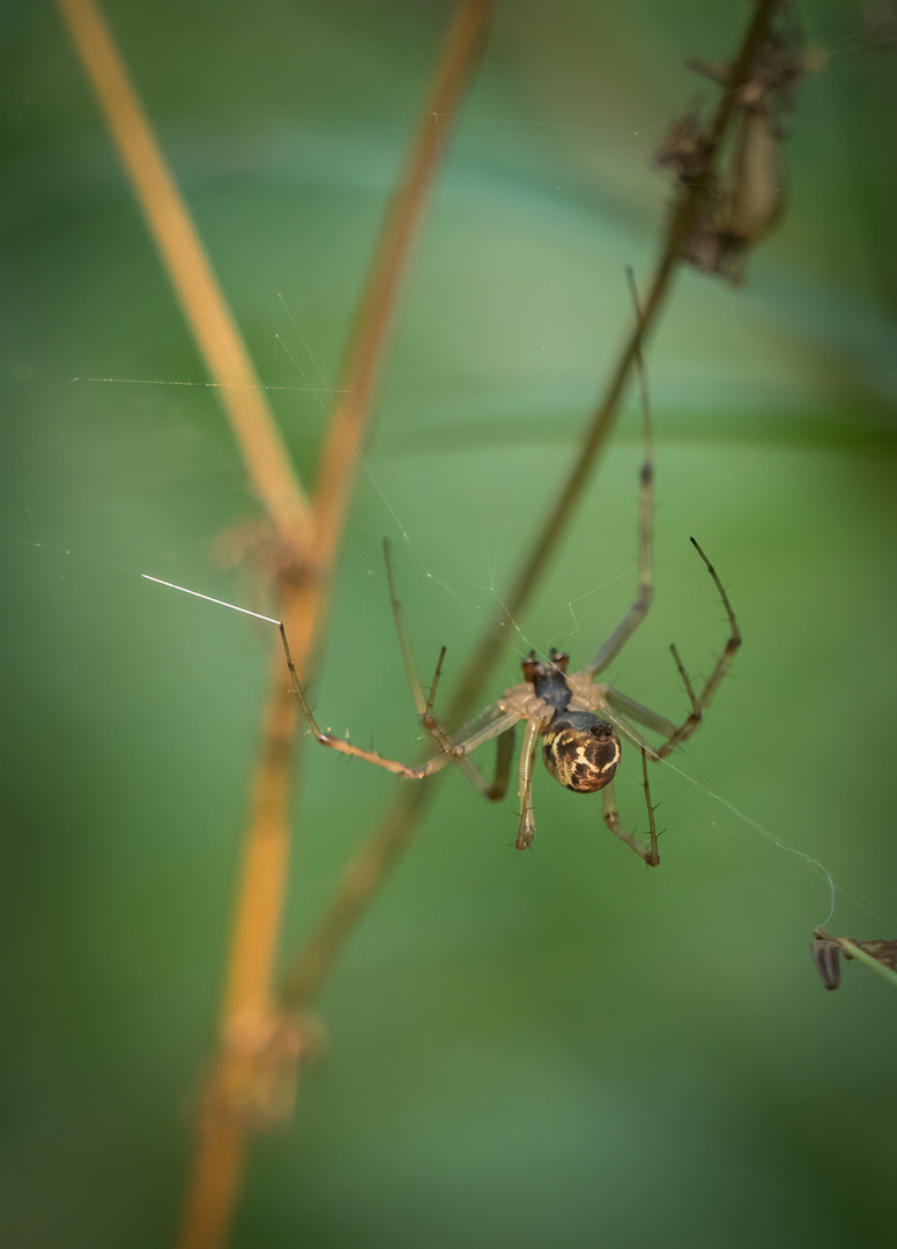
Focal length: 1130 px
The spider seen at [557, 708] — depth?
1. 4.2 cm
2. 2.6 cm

1

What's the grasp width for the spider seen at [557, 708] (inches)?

0.6 in

